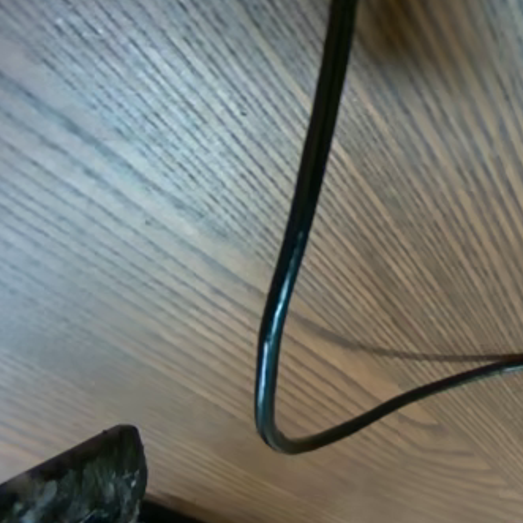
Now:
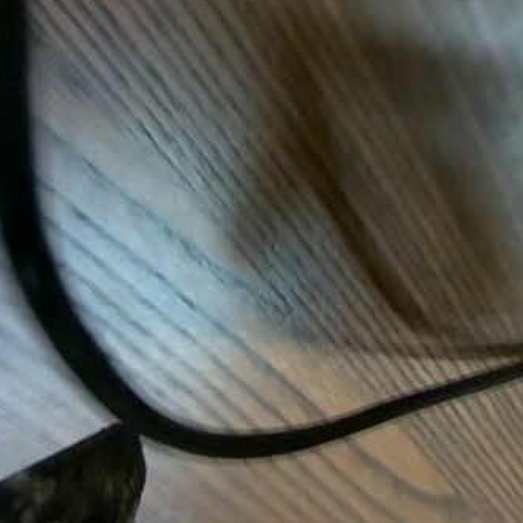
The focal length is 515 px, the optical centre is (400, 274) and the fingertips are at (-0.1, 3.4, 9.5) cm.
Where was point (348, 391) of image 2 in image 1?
[375, 375]
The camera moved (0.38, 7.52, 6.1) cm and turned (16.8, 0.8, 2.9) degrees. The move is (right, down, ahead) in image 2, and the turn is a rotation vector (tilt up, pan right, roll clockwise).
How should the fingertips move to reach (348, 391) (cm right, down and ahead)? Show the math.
Match in image 1: (375, 375)
Lens distortion: small
Without the rotation = (375, 375) rotated by (-16.8, -0.8, -2.9) degrees = (374, 548)
Disparity in y = 548 - 391 = 157 px
Pixels from centre = 548 - 274 = 274 px
Depth = (focal length × move down - pixels from centre × move ahead) / disparity = (515 × 7.52 - 274 × 6.1) / 157 = (3872.8 - 1671.4) / 157 = 2201.4 / 157 = 14.0 cm
Right of the camera = (x - centre x) × depth / focal length = (348 - 400) × 14.0 / 515 = -1.4 cm
Down from the camera = (y - centre y) × depth / focal length = (391 - 274) × 14.0 / 515 = 3.2 cm
Offset = (right, down, depth) - fingertips = (-1.4, 3.2, 14.0) - (-0.1, 3.4, 9.5) = (-1.3, -0.2, 4.5) cm
Between the fingers? no
